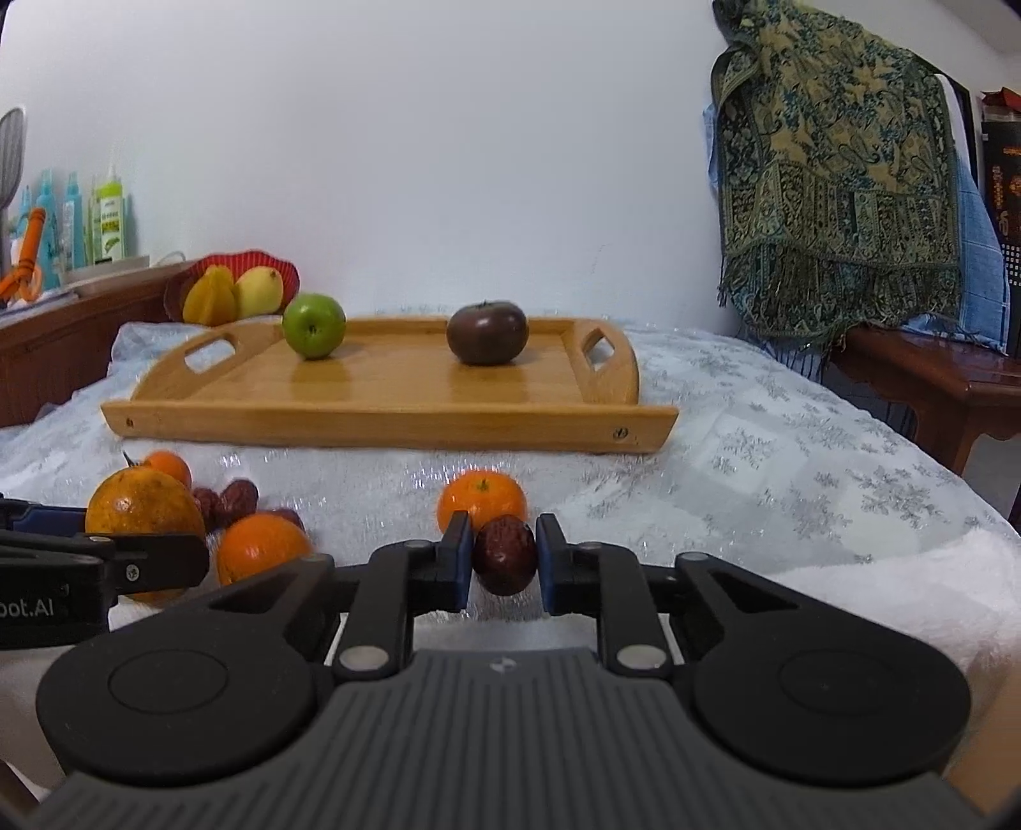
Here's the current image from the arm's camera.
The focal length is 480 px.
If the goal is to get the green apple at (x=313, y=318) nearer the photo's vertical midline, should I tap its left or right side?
Left

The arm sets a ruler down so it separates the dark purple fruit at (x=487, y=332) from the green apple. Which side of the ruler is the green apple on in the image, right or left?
Left

